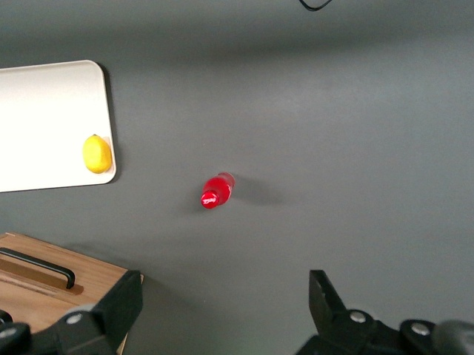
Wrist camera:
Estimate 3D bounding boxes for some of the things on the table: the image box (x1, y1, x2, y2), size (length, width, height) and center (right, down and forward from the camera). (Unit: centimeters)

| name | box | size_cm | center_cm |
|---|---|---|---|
| red bottle | [201, 172, 235, 209] | [4.5, 3.9, 19.0] | [-3.1, 1.7, 54.2] |

